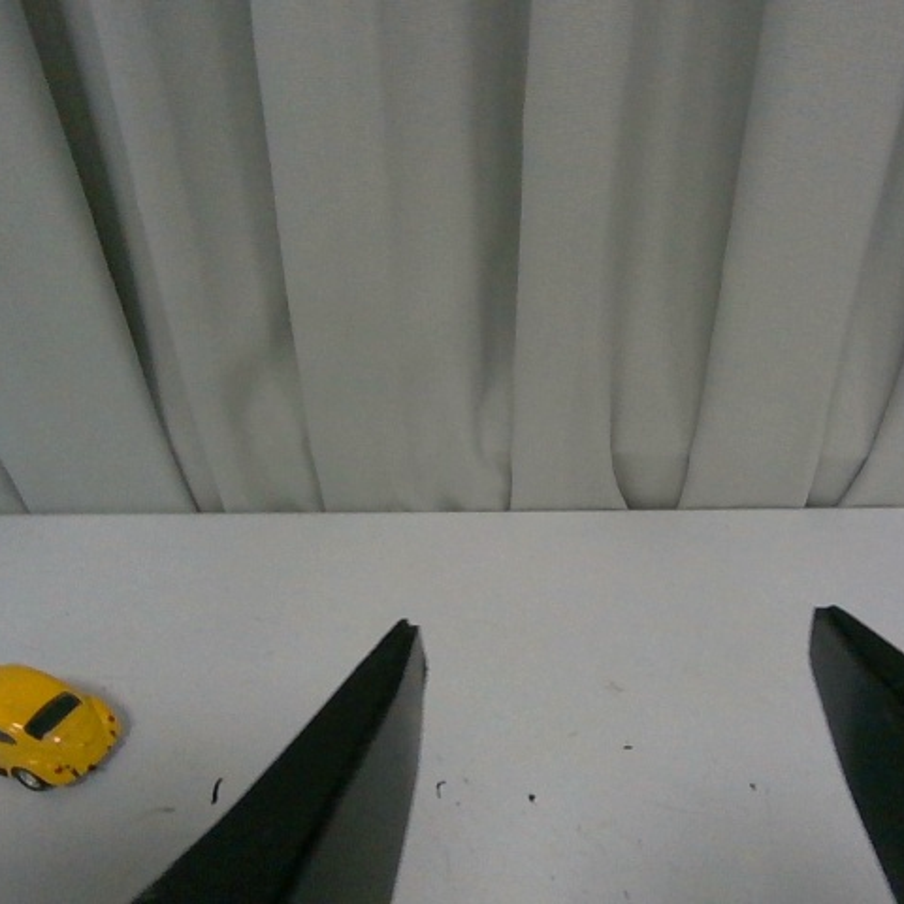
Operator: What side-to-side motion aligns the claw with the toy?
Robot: 25.0 centimetres left
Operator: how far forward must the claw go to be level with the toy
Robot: 16.8 centimetres
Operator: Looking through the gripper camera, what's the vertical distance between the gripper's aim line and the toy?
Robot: 21.7 centimetres down
